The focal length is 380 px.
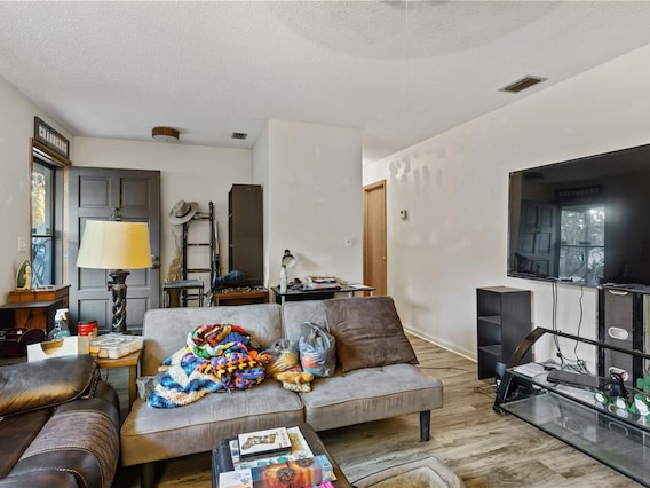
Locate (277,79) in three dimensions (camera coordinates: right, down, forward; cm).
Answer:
(-38, -131, 303)

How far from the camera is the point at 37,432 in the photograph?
1.61 metres

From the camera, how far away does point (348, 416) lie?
81.3 inches

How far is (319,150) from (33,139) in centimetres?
270

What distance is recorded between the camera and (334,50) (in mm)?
2550

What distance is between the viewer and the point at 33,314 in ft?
9.87

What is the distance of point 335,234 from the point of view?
423 centimetres

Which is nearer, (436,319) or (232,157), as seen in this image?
(436,319)

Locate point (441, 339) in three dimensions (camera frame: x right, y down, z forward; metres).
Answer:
(1.36, 1.12, 4.37)

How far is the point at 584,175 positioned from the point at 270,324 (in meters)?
2.39

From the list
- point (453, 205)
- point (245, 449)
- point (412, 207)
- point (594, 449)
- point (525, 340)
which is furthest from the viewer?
point (412, 207)

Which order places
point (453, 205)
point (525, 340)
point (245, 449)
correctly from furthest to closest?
point (453, 205) → point (525, 340) → point (245, 449)

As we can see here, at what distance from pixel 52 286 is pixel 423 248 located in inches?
152

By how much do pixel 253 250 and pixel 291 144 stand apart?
1247mm

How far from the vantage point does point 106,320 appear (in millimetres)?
4633

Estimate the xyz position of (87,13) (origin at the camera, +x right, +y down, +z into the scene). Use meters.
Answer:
(-1.33, -1.30, 2.18)

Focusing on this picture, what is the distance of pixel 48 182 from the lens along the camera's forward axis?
4.43m

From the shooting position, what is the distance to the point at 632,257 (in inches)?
89.5

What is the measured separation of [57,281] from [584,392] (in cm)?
527

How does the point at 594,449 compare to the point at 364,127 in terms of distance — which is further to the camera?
the point at 364,127

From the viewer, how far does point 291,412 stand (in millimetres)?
1941

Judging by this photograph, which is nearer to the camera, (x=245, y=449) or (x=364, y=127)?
(x=245, y=449)

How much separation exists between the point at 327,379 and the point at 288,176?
2.38 metres
